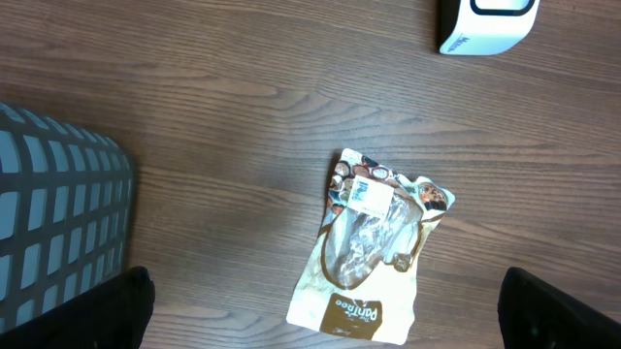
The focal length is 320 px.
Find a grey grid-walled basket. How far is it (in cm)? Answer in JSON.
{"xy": [68, 179], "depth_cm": 22.2}
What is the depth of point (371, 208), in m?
0.37
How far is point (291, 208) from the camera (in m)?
0.39
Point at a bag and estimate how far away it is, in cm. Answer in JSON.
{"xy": [354, 294], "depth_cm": 37.5}
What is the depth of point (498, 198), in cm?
41.5
